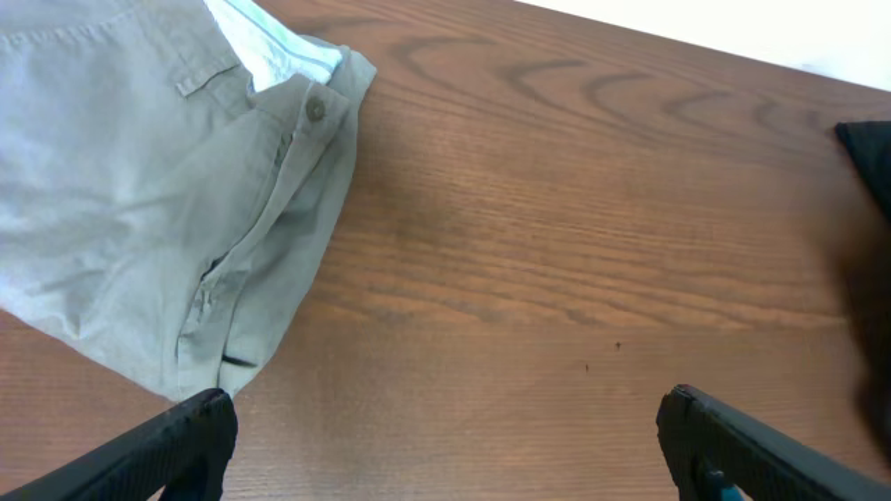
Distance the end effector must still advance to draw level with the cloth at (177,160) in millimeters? 227 mm
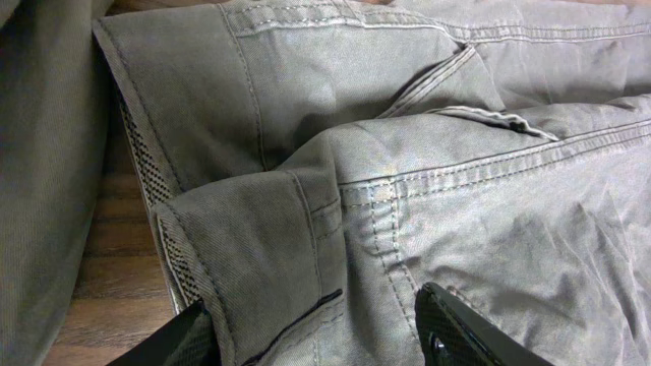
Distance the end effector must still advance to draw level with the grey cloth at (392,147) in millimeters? 54 mm
